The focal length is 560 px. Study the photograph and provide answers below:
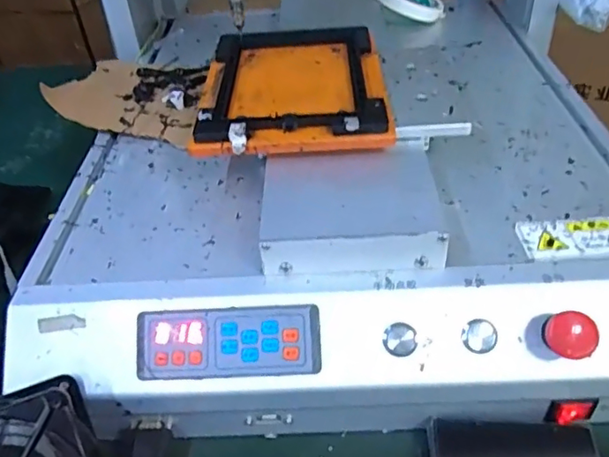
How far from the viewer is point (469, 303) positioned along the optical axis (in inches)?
13.90

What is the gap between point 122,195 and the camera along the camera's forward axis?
45.5cm

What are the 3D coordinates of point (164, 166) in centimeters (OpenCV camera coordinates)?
(-12.1, -5.4, 48.3)

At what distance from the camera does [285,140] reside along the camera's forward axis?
411 millimetres

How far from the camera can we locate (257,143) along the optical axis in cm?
40.8

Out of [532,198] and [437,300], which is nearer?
[437,300]

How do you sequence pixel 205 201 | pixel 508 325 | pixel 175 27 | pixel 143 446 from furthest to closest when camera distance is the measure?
pixel 175 27, pixel 205 201, pixel 143 446, pixel 508 325

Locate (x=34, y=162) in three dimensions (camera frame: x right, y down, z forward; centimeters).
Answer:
(-35.8, -8.7, 74.2)

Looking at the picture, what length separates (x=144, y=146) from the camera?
0.507 meters

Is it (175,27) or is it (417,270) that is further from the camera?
(175,27)

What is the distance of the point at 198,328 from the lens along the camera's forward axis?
35.8cm

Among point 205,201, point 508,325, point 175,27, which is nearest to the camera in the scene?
point 508,325

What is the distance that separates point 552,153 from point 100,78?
445 mm

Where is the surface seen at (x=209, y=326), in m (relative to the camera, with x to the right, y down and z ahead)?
(-0.061, 0.063, 0.357)

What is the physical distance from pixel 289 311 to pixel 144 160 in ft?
0.719

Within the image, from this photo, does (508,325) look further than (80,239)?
No

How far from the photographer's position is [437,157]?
0.463 m

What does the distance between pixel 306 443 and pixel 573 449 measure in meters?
0.184

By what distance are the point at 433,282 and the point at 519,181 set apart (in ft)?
0.435

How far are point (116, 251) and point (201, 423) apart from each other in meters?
0.142

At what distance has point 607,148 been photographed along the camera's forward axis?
467 mm

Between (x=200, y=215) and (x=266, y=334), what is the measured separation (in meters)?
0.119

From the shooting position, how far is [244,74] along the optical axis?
0.497m
